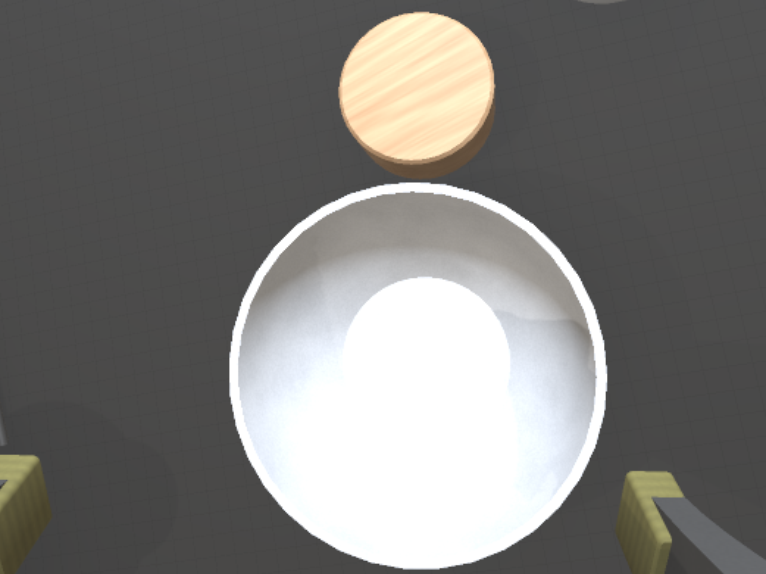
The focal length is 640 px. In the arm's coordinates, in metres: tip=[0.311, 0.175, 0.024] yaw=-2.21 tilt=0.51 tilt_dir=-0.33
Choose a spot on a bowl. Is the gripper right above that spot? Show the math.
Bowl: pixel (418, 376)
Spot straight below the gripper: (417, 408)
Gap right in the image ~ 0.000 m
Gap up in the image ~ 0.011 m
Image right, in the arm's axes = (cos(yaw), sin(yaw)) = (cos(-2.21), sin(-2.21)) = (-0.597, -0.803)
Image up, in the arm's axes = (-sin(yaw), cos(yaw)) = (0.803, -0.597)
Move = gap right * image right + gap up * image up = 0.000 * (-0.597, -0.803) + 0.011 * (0.803, -0.597) = (0.009, -0.007) m
Target = tip + move = (0.311, 0.175) + (0.009, -0.007) = (0.320, 0.168) m
Length of the move = sqrt(0.009**2 + (-0.007)**2) = 0.011 m
Lined up (within 0.02 m)? 0.011 < 0.02, so yes
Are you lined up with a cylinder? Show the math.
Cylinder: pixel (419, 94)
Spot straight below the gripper: (417, 408)
Gap right in the image ~ 0.002 m
Gap up in the image ~ 0.113 m
Image right, in the arm's axes = (cos(yaw), sin(yaw)) = (cos(-2.21), sin(-2.21)) = (-0.597, -0.803)
Image up, in the arm's axes = (-sin(yaw), cos(yaw)) = (0.803, -0.597)
Move = gap right * image right + gap up * image up = 0.002 * (-0.597, -0.803) + 0.113 * (0.803, -0.597) = (0.090, -0.069) m
Target = tip + move = (0.311, 0.175) + (0.090, -0.069) = (0.401, 0.106) m
Length of the move = sqrt(0.090**2 + (-0.069)**2) = 0.113 m
Lined up (within 0.02 m)? 0.113 >= 0.02, so no
